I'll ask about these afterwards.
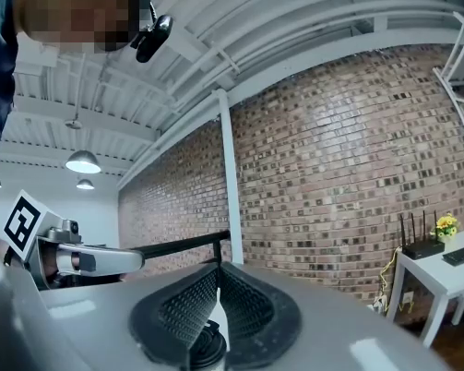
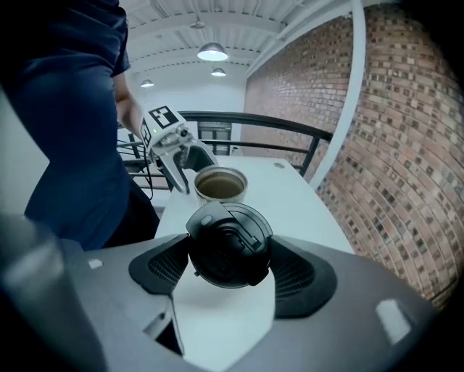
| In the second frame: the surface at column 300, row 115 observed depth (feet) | 3.7 |
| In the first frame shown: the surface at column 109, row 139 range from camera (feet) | 7.4 |
